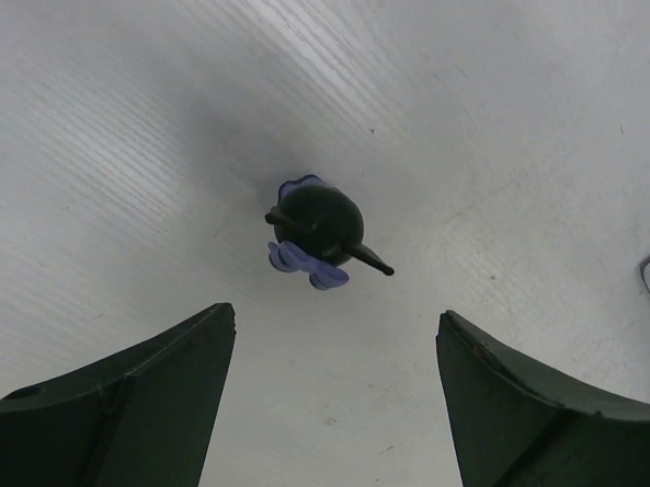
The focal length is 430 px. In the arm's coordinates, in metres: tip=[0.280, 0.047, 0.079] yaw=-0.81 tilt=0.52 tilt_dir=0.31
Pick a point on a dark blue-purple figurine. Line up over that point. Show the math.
Dark blue-purple figurine: at (318, 223)
Spot straight below the gripper: (323, 289)
Error right in the image: about -0.001 m
Error up in the image: about 0.025 m
Image right, in the arm's axes = (cos(yaw), sin(yaw)) = (cos(-0.81), sin(-0.81)) = (0.689, -0.724)
Image up, in the arm's axes = (-sin(yaw), cos(yaw)) = (0.724, 0.689)
Move = error right * image right + error up * image up = -0.001 * (0.689, -0.724) + 0.025 * (0.724, 0.689) = (0.017, 0.018) m
Goal = tip + move = (0.280, 0.047) + (0.017, 0.018) = (0.297, 0.065) m
Length of the move = sqrt(0.017^2 + 0.018^2) = 0.025 m
Lined up already (within 0.02 m)? 0.025 >= 0.02, so no
